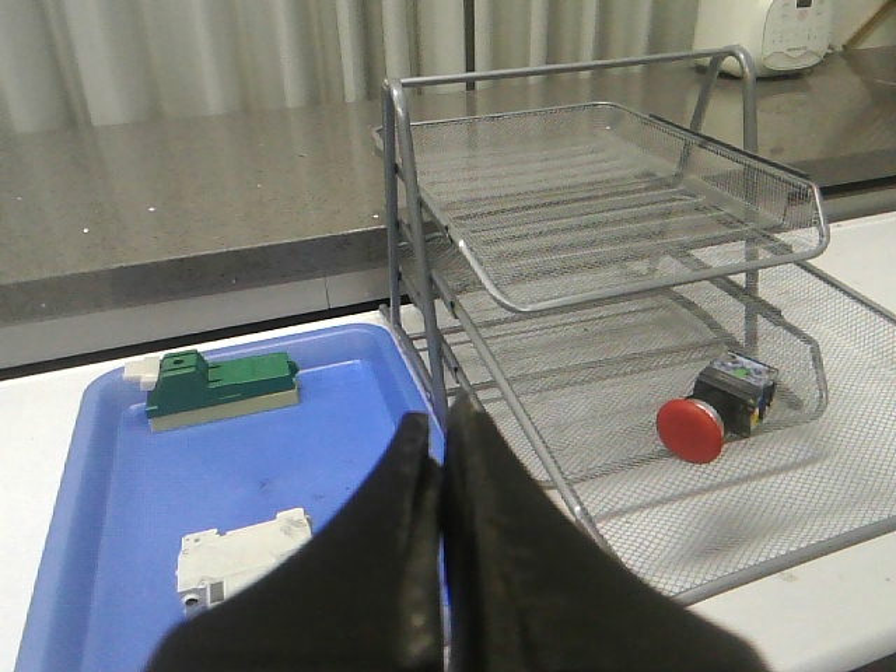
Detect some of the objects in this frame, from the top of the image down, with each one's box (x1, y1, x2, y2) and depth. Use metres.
- metal wire rack: [381, 48, 896, 602]; 0.458 m
- blue tray: [17, 325, 427, 672]; 0.424 m
- green plastic part: [146, 350, 298, 419]; 0.558 m
- red and black object: [657, 351, 778, 463]; 0.396 m
- white plastic part: [123, 356, 161, 391]; 0.560 m
- white plastic part: [176, 508, 312, 616]; 0.399 m

